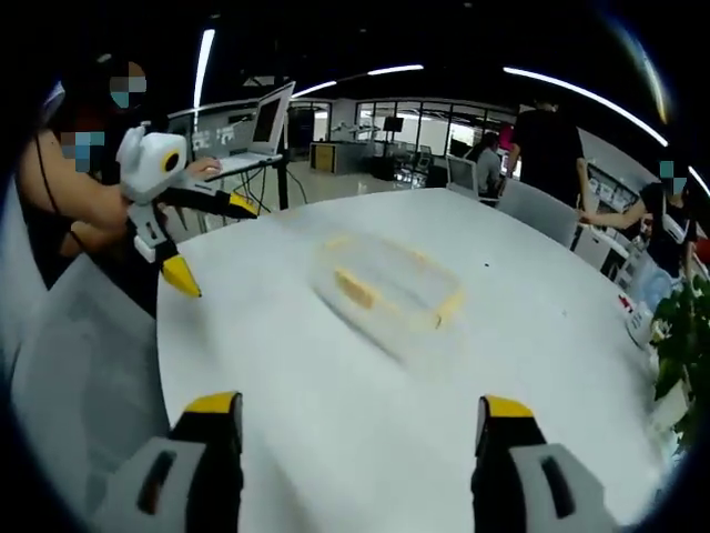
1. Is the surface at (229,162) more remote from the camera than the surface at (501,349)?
Yes.
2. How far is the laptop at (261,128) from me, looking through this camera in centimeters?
64
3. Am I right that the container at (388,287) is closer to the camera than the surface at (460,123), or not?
Yes.
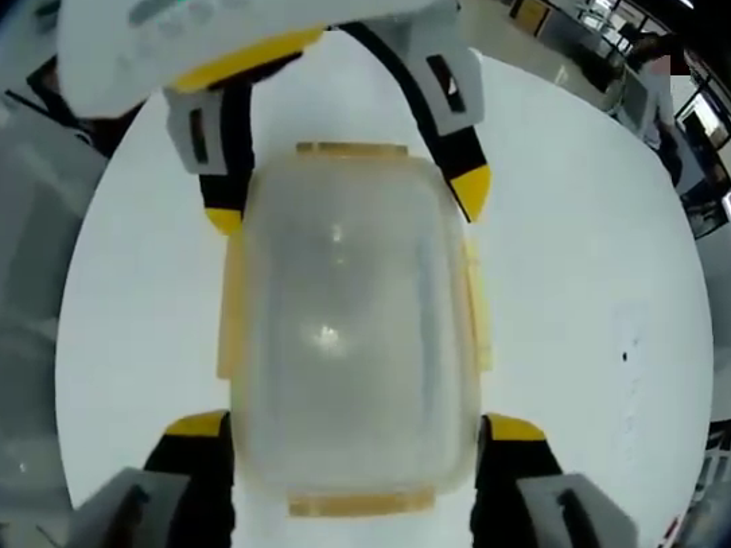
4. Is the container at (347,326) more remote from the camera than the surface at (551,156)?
No.
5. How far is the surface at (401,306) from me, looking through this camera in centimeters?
16
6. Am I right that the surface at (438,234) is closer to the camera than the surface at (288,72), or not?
Yes.
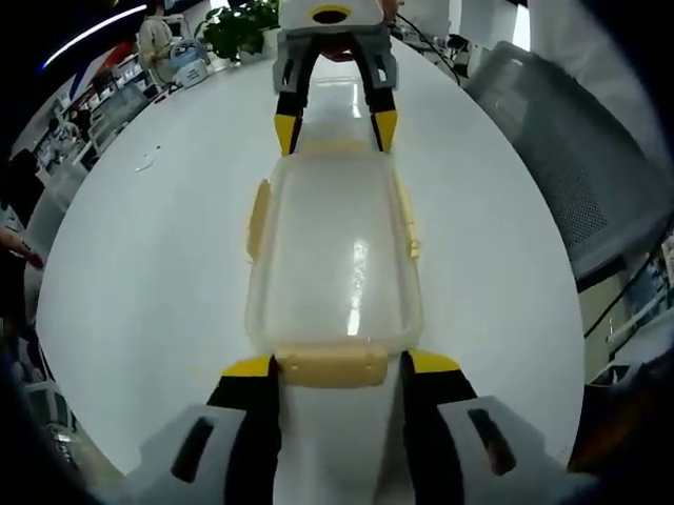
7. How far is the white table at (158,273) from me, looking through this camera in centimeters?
15
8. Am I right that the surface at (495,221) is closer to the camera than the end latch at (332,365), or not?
No.
